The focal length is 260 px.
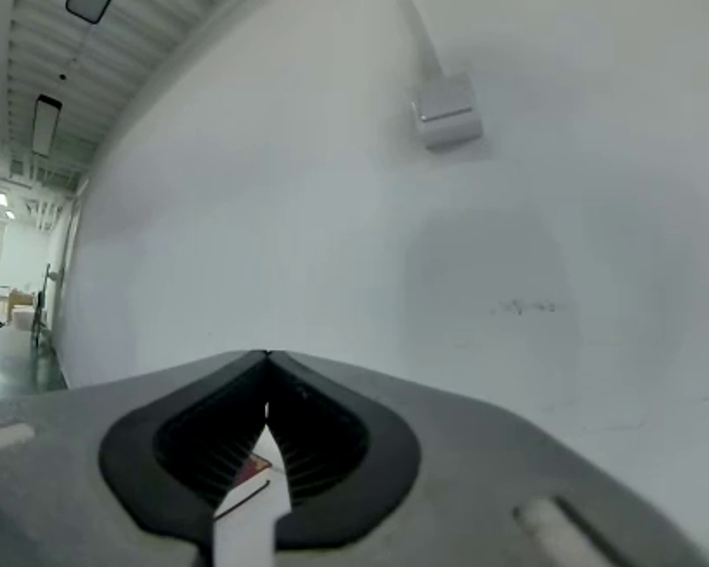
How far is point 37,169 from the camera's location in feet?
5.021

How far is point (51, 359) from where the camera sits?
5.754 feet

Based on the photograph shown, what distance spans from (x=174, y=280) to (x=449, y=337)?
68.1cm

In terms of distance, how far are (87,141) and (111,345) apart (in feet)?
8.650

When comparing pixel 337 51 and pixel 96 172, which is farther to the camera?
pixel 96 172

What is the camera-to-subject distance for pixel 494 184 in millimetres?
320

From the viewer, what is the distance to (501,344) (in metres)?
0.317

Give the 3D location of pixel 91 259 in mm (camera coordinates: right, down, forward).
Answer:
(-1734, -67, 1197)

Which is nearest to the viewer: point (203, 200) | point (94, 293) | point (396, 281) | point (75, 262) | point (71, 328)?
point (396, 281)

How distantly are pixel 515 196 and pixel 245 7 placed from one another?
3.694 ft

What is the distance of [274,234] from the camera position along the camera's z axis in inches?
18.52

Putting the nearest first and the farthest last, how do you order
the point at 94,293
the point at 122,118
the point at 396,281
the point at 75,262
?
the point at 396,281 → the point at 94,293 → the point at 122,118 → the point at 75,262

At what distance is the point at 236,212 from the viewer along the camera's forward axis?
1.712ft

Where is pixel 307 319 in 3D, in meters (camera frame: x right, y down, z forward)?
(-0.074, 0.060, 0.431)

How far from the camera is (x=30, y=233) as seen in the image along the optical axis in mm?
2526

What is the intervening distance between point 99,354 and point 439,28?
1765 millimetres

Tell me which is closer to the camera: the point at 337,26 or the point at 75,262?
the point at 337,26

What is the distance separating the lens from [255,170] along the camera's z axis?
503 mm

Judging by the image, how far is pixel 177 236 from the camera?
634mm

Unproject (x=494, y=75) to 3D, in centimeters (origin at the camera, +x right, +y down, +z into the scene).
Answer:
(22.5, -27.6, 30.5)

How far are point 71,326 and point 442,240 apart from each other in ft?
8.611

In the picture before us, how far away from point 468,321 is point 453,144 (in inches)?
9.07

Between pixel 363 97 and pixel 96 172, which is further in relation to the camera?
pixel 96 172
